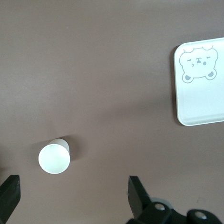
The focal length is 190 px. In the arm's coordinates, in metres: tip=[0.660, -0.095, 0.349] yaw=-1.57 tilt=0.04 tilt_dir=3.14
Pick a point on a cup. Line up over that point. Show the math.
Cup: at (54, 158)
Spot straight below the gripper: (82, 121)
Offset right in the picture ≈ -0.068 m
Offset up in the picture ≈ -0.076 m
Picture right, in the arm's axes = (cos(yaw), sin(yaw)) = (cos(-1.57), sin(-1.57)) = (0.001, -1.000)
Picture up, in the arm's axes = (-sin(yaw), cos(yaw)) = (1.000, 0.001)
Move = offset right × picture right + offset up × picture up = -0.068 × (0.001, -1.000) + (-0.076) × (1.000, 0.001) = (-0.076, 0.068) m
New position = tip + move = (0.660, -0.095) + (-0.076, 0.068) = (0.584, -0.027) m
Length of the move = √((-0.076)² + 0.068²) = 0.102 m
Already lined up (within 0.02 m)? 0.102 ≥ 0.02, so no
